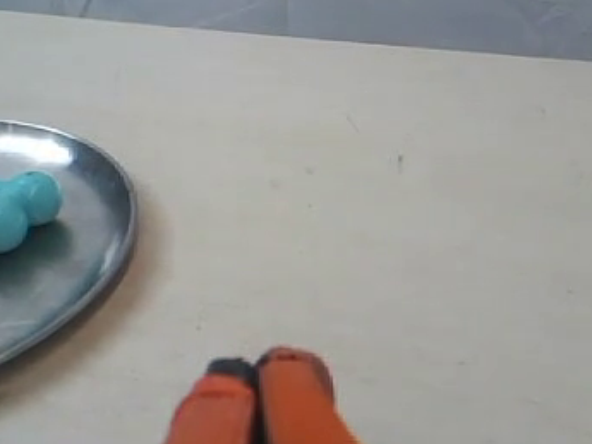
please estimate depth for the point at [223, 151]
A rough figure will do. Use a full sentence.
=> The point at [223, 151] appears at a camera distance of 544mm.
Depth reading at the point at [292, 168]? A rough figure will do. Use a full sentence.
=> The point at [292, 168] lies at roughly 523mm from the camera.
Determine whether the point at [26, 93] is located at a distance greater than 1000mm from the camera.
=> no
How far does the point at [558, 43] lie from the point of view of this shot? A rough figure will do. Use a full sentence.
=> Measured from the camera, the point at [558, 43] is 745mm away.
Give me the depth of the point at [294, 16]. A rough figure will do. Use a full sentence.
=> Relative to the camera, the point at [294, 16] sits at a depth of 818mm.
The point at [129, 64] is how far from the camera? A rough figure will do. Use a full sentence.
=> From where the picture was taken, the point at [129, 64] is about 666mm away.
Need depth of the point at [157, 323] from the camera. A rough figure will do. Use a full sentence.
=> The camera sees the point at [157, 323] at a depth of 404mm.
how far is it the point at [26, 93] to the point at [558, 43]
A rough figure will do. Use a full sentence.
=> As the crow flies, the point at [26, 93] to the point at [558, 43] is 450mm.
